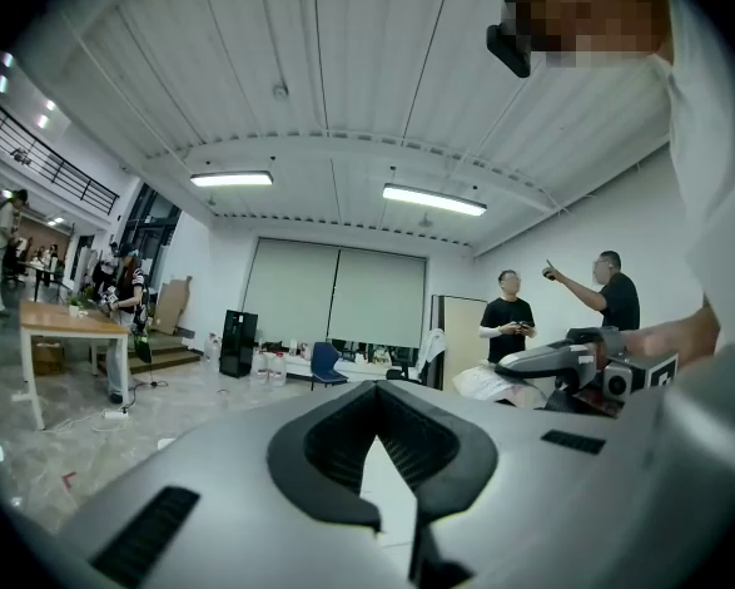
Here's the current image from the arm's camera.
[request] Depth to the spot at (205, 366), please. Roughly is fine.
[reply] Roughly 264 cm.
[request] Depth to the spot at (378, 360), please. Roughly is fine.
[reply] Roughly 360 cm.
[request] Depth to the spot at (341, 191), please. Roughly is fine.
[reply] Roughly 249 cm.
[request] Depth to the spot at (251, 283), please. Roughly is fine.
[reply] Roughly 355 cm.
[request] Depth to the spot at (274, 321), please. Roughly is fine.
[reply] Roughly 351 cm.
